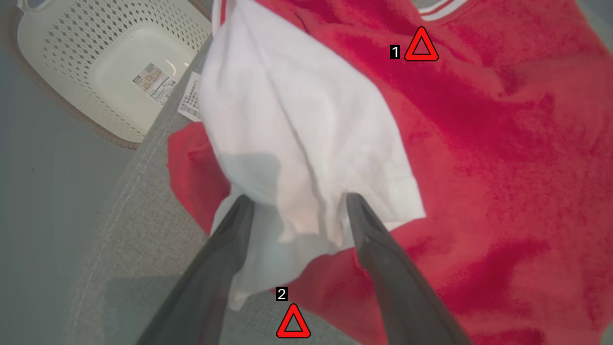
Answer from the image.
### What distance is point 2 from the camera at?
Around 13.0 cm.

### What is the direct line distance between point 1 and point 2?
Around 16.2 cm.

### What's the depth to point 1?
Around 11.8 cm.

